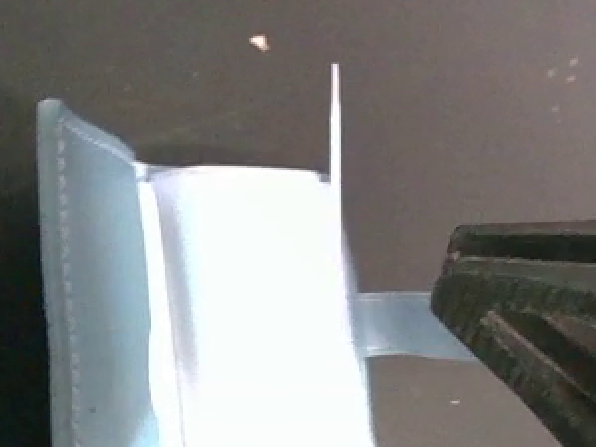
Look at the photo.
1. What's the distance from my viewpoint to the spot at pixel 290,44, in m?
Approximately 0.262 m.
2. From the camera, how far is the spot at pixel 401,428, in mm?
Its depth is about 278 mm.
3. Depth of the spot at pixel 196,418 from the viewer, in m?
0.203 m from the camera.
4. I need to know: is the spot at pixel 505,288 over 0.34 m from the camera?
no
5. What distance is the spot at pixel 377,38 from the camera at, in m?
The spot at pixel 377,38 sits about 0.304 m away.
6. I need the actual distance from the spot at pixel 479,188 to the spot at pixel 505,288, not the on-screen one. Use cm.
It's about 17.3 cm.
